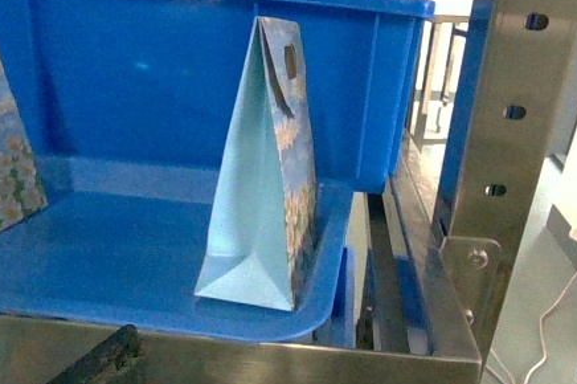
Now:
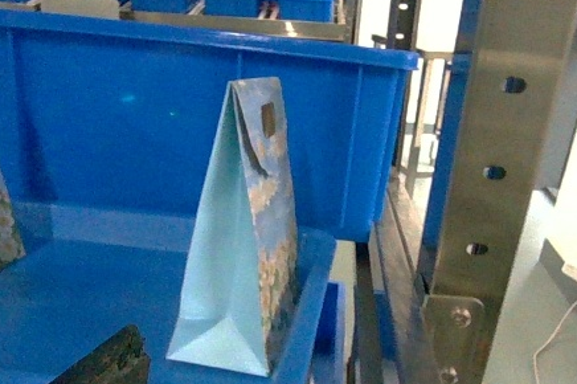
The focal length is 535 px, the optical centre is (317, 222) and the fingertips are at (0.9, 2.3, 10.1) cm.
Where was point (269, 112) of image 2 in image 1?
[291, 54]
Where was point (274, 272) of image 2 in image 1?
[297, 212]
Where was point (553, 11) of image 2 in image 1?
out of view
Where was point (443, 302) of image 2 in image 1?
[461, 243]
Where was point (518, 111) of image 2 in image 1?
[539, 49]
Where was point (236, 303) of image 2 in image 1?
[261, 241]
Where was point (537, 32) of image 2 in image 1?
out of view
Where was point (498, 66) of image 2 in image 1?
[521, 3]
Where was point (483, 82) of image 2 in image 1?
[506, 19]
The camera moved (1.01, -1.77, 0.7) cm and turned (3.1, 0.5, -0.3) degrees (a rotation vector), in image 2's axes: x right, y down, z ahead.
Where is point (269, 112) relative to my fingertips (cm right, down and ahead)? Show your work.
Match in image 1: (291, 54)
Lens distortion: small
Without the rotation = (291, 54) rotated by (-3.1, -0.5, 0.3) degrees = (288, 85)
Shift in y = 85 - 112 = -27 px
Pixels from centre = 85 - 222 = -137 px
Depth = (focal length * move down - pixels from centre * move ahead) / shift = (535 * (-1.77) - (-137) * 0.7) / (-27) = (-946.95 - (-95.9)) / (-27) = -851.05 / (-27) = 31.5 cm
Right of the camera = (x - centre x) * depth / focal length = (269 - 317) * 31.5 / 535 = -2.8 cm
Down from the camera = (y - centre y) * depth / focal length = (112 - 222) * 31.5 / 535 = -6.5 cm
From the fingertips = (right, down, depth) - fingertips = (-2.8, -6.5, 31.5) - (0.9, 2.3, 10.1) = (-3.7, -8.8, 21.4) cm
Between the fingers? no
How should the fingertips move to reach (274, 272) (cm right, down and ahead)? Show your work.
Match in image 1: (297, 212)
Lens distortion: small
Without the rotation = (297, 212) rotated by (-3.1, -0.5, 0.3) degrees = (292, 241)
Shift in y = 241 - 272 = -31 px
Pixels from centre = 241 - 222 = 19 px
Depth = (focal length * move down - pixels from centre * move ahead) / shift = (535 * (-1.77) - 19 * 0.7) / (-31) = (-946.95 - 13.3) / (-31) = -960.25 / (-31) = 31.0 cm
Right of the camera = (x - centre x) * depth / focal length = (274 - 317) * 31.0 / 535 = -2.5 cm
Down from the camera = (y - centre y) * depth / focal length = (272 - 222) * 31.0 / 535 = 2.9 cm
From the fingertips = (right, down, depth) - fingertips = (-2.5, 2.9, 31.0) - (0.9, 2.3, 10.1) = (-3.4, 0.6, 20.9) cm
Between the fingers? no
